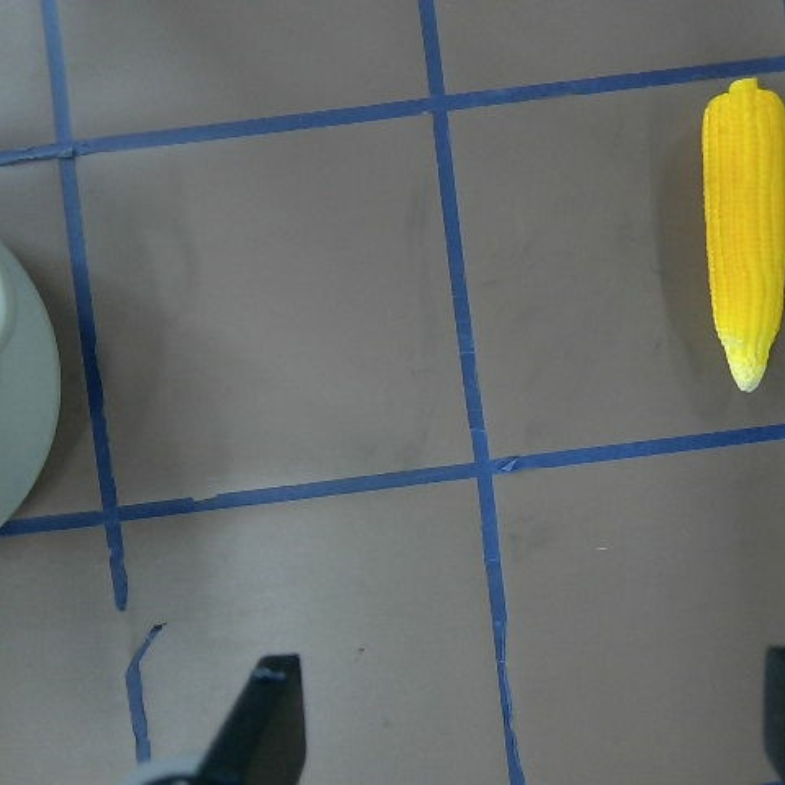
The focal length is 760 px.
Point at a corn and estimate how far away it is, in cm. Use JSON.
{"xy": [743, 237], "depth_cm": 45.1}
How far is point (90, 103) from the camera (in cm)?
48.5
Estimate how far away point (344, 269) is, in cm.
49.0
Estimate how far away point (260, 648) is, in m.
0.498
